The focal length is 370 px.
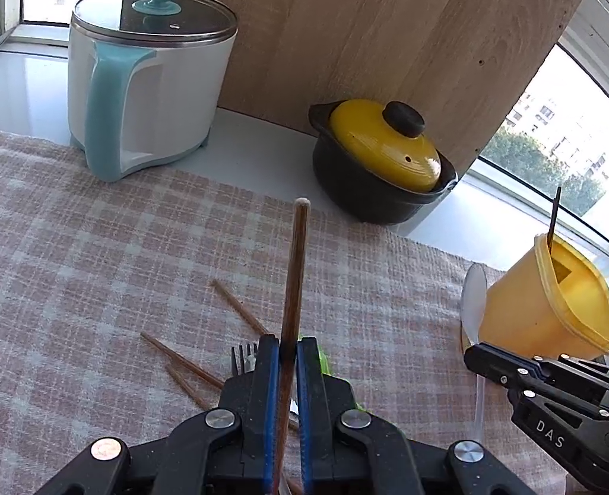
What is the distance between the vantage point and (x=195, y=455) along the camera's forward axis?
6.4 cm

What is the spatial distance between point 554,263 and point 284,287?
11.68 inches

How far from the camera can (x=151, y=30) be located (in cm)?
23.9

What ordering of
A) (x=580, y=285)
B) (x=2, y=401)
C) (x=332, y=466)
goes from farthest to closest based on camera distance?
1. (x=580, y=285)
2. (x=2, y=401)
3. (x=332, y=466)

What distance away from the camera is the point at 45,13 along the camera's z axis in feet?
1.328

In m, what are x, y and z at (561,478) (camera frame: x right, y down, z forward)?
(0.327, 0.283, 0.304)

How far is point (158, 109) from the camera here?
291mm

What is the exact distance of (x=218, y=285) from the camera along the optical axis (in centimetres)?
30.0

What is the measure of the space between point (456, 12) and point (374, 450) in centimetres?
47.5

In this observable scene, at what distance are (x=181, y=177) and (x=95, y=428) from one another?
0.835ft

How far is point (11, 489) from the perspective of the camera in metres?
0.141

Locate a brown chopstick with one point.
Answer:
(291, 288)

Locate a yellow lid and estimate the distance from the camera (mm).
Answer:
(380, 162), 360 mm

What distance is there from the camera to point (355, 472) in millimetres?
66

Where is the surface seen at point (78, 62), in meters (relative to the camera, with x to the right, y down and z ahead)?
(-0.200, -0.169, 0.252)

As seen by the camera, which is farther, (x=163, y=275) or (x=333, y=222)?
(x=333, y=222)

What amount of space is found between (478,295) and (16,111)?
52.8cm

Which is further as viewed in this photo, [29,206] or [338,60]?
[338,60]

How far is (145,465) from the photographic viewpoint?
64mm
